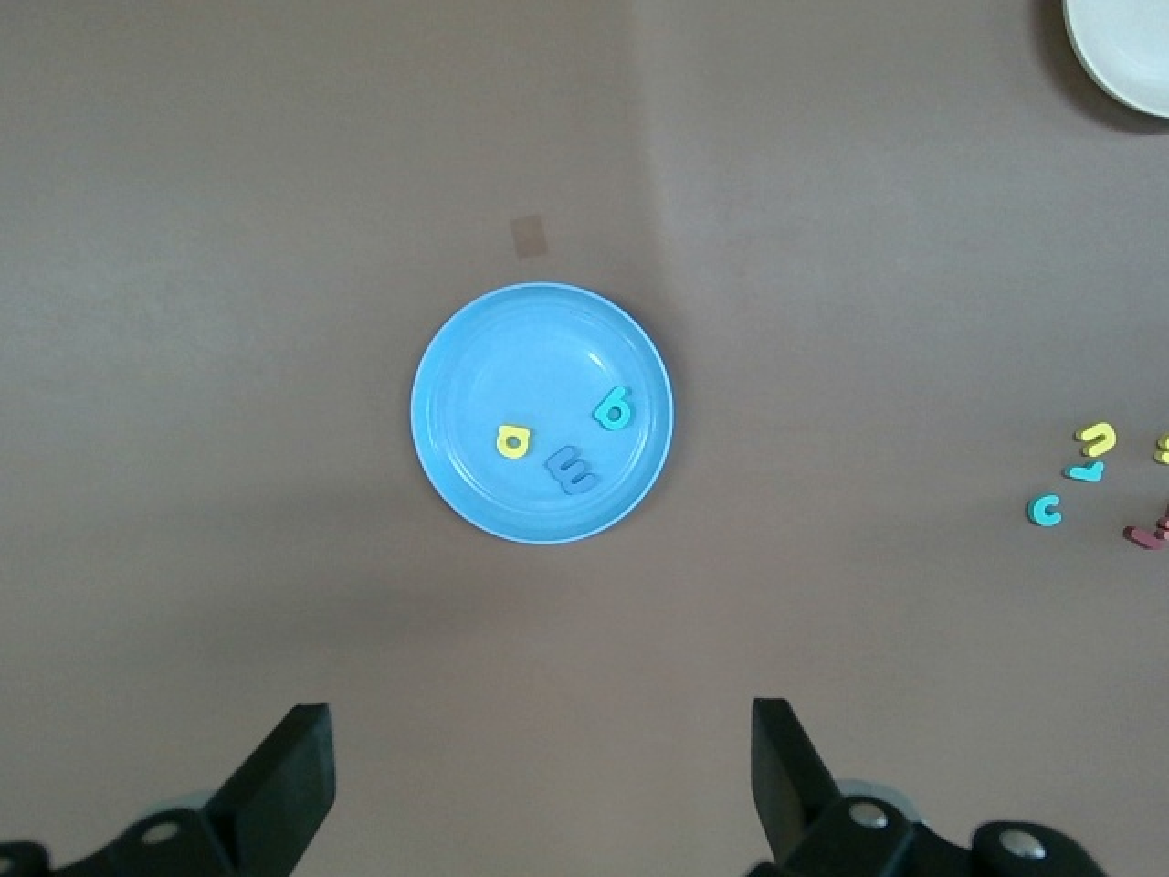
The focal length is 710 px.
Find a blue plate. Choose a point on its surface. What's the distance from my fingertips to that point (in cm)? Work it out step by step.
Where the fingertips would meet: at (545, 714), depth ≈ 16.4 cm
Blue plate: at (550, 360), depth ≈ 54.7 cm
Ahead = object depth − fingertip depth = 54.7 − 16.4 = 38.3 cm
Right of the fingertips ≈ -2.0 cm
Down from the fingertips ≈ -12.8 cm
Distance = √(ahead² + right² + down²) = √(38.3² + (-2.0)² + (-12.8)²) = 40.4 cm
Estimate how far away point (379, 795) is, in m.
0.601
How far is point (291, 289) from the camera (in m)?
0.542
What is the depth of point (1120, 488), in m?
0.566
